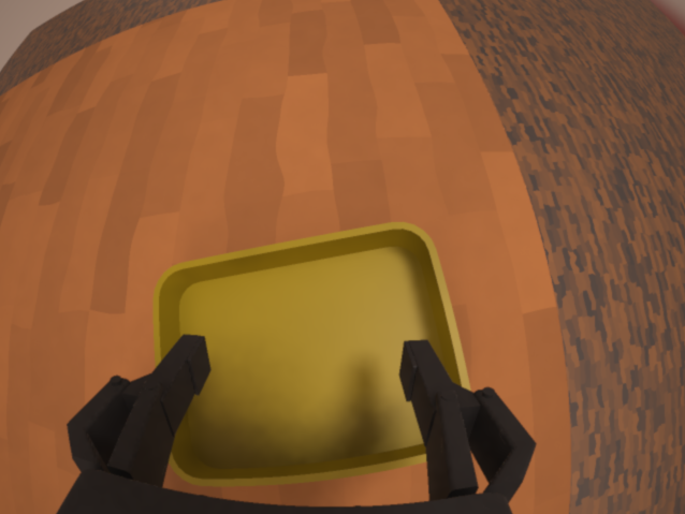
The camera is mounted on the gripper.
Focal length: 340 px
Question: What's the distance to the tray at (306, 354) from the camera position?
Options: 48 mm | 405 mm | 198 mm | 97 mm
Answer: 198 mm

Question: Which is the closer of the two, point (496, 378) or point (54, 165)?
Options: point (54, 165) | point (496, 378)
Answer: point (496, 378)

Question: which is deeper point (50, 215) or point (10, 142)
Options: point (10, 142) | point (50, 215)
Answer: point (10, 142)

Question: Is point (478, 177) or is point (361, 13) the farther one from the camera?
Options: point (361, 13) | point (478, 177)
Answer: point (361, 13)

Question: Work out how far point (10, 142) is from the tray at (306, 354).
Options: 762 mm | 537 mm
Answer: 537 mm

Question: distance from camera to point (535, 61)?
Options: 3995 mm | 1613 mm | 6287 mm | 2539 mm
Answer: 1613 mm

Question: Roughly how far is point (535, 61) from point (54, 165) in the actual scene?
Options: 4560 mm | 2285 mm
Answer: 2285 mm

